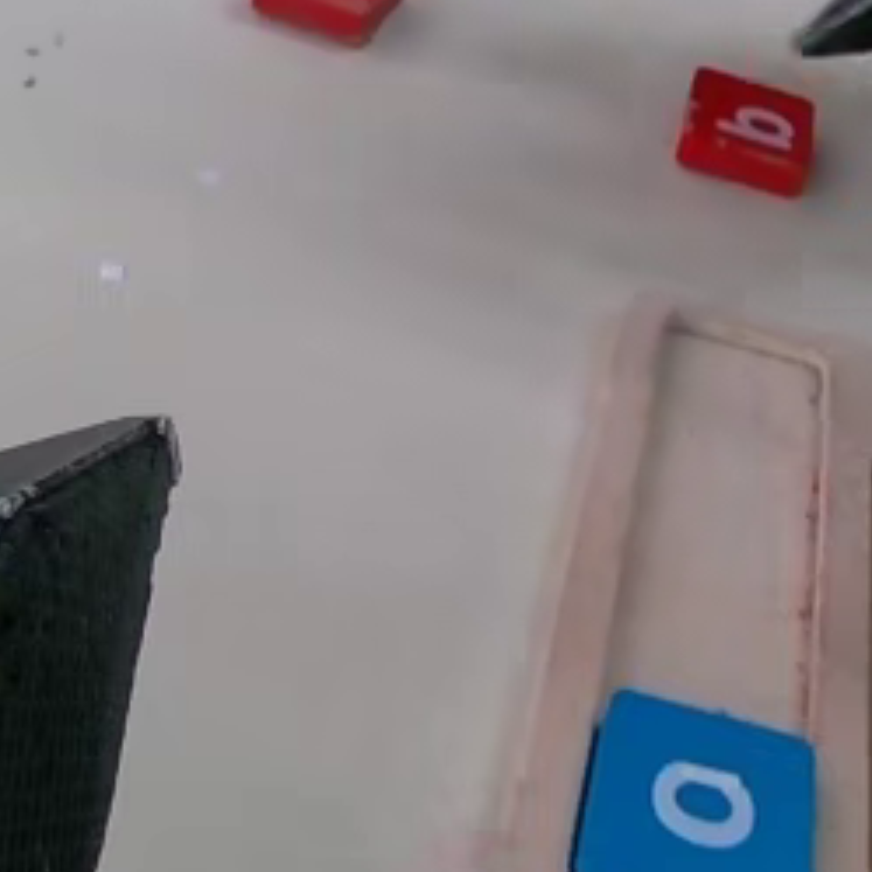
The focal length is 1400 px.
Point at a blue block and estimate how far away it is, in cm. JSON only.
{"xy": [698, 800], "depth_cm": 19.0}
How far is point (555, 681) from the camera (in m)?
0.204
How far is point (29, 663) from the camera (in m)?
0.075
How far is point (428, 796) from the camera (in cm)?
19.1
